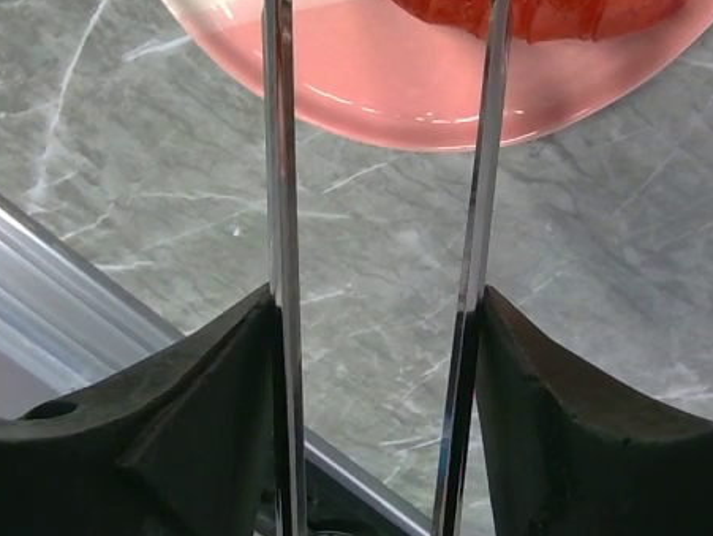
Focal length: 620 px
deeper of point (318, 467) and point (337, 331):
point (318, 467)
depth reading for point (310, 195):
262 mm
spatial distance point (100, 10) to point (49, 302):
162 mm
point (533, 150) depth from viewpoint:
229 mm
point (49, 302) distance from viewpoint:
332 mm
